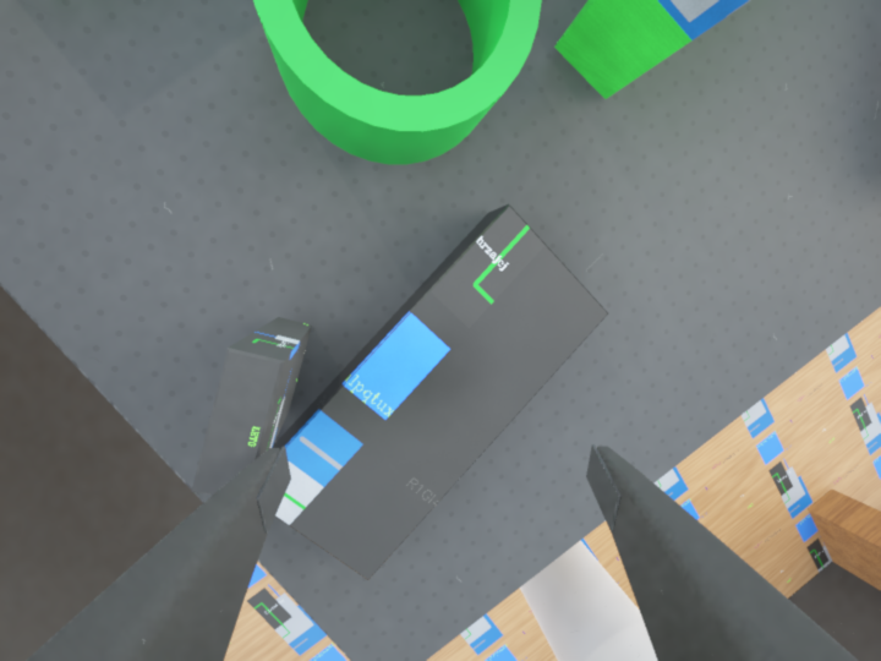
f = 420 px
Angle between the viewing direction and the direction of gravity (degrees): 14
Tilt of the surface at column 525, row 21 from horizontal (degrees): 0
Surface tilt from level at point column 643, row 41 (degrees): 90
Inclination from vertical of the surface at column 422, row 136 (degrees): 1
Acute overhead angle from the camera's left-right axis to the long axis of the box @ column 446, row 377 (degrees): 46
